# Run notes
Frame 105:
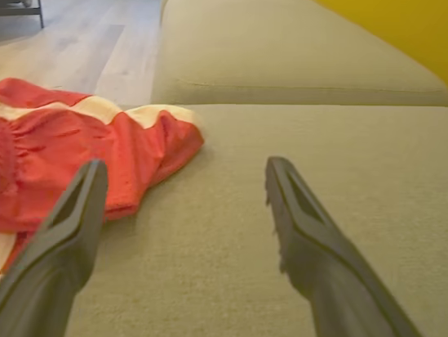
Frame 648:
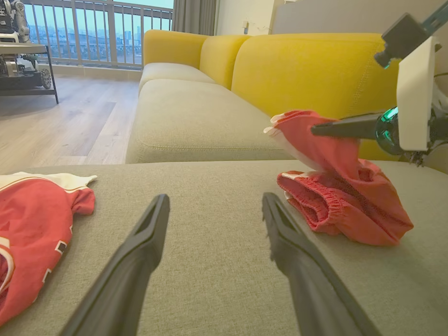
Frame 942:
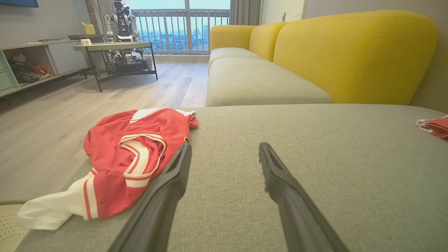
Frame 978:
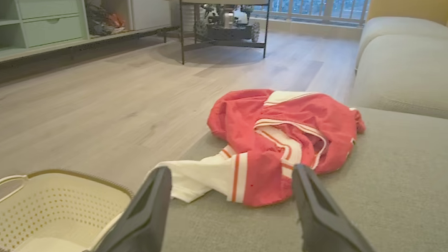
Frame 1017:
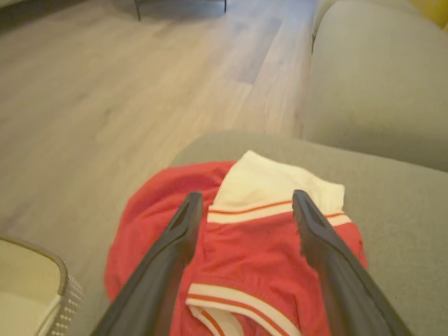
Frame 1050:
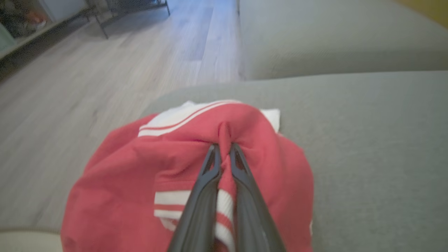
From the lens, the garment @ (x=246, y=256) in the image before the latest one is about 185 mm away.
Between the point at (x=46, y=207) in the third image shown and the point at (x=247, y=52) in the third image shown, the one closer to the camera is the point at (x=46, y=207) in the third image shown.
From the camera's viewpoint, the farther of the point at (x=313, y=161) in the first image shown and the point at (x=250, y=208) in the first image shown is the point at (x=313, y=161) in the first image shown.
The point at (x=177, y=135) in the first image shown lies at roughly 356 mm from the camera.
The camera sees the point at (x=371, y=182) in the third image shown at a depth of 256 mm.
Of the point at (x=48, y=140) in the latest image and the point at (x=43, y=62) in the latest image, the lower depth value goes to the point at (x=48, y=140) in the latest image.
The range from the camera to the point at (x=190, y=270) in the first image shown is 274 mm.
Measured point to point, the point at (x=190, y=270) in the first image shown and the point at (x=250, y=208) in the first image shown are 79 mm apart.
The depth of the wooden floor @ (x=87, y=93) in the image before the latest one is 1062 mm.
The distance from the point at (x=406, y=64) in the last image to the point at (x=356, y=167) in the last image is 451 mm.
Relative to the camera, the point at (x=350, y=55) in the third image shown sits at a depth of 698 mm.
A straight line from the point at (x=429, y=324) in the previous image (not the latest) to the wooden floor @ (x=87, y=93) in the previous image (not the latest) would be 1271 mm long.
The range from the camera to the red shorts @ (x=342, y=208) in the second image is 274 mm.
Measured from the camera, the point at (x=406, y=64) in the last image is 398 mm away.
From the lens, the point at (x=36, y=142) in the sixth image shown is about 768 mm away.
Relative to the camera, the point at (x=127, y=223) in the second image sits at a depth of 283 mm.
